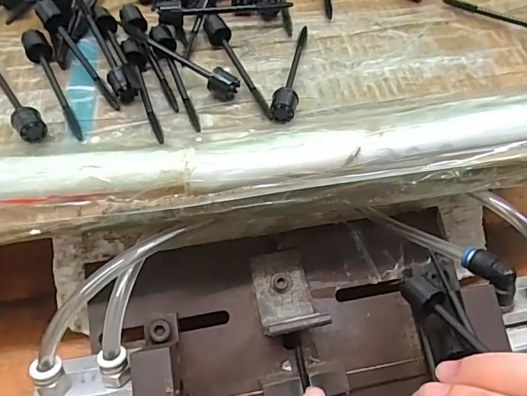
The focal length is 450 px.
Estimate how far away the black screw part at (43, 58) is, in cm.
26.8
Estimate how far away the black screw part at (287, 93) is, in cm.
28.2
